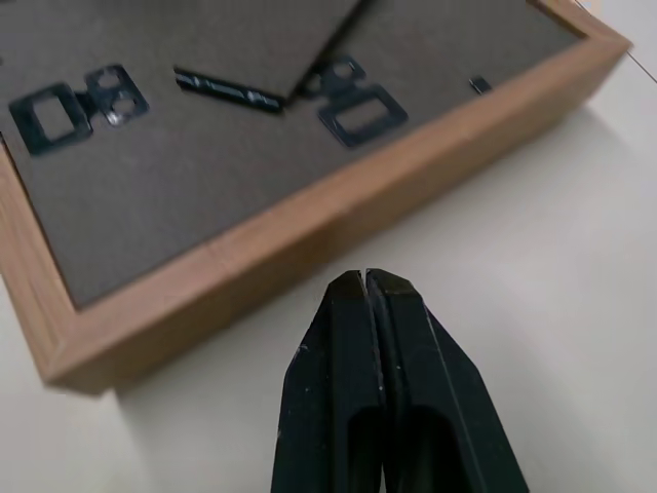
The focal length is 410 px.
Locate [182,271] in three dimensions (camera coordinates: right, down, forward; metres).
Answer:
(-0.029, 0.005, 0.083)

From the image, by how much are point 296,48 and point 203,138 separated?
3.8 centimetres

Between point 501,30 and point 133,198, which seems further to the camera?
point 501,30

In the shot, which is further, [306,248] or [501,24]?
[501,24]

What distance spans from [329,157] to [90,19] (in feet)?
0.279

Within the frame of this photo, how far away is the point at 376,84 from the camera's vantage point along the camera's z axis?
0.110 m

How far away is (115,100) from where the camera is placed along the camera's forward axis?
105 mm

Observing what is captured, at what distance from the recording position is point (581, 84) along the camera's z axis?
0.399 feet

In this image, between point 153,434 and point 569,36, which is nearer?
point 153,434

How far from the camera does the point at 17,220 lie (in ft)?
0.284

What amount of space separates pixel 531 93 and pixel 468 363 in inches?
3.23

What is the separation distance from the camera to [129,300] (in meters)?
0.079

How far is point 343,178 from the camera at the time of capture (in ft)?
0.313

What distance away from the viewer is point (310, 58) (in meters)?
0.111

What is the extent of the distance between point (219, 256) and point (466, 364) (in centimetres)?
5.2

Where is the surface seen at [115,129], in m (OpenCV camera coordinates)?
(-0.052, -0.029, 0.100)

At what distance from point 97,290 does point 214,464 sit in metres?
0.047

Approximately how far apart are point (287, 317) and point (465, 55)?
0.294ft

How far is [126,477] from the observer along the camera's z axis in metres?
0.089

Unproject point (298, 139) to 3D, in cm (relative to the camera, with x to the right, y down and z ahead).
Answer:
(-0.6, -2.7, 10.0)

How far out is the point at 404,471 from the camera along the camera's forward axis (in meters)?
0.061
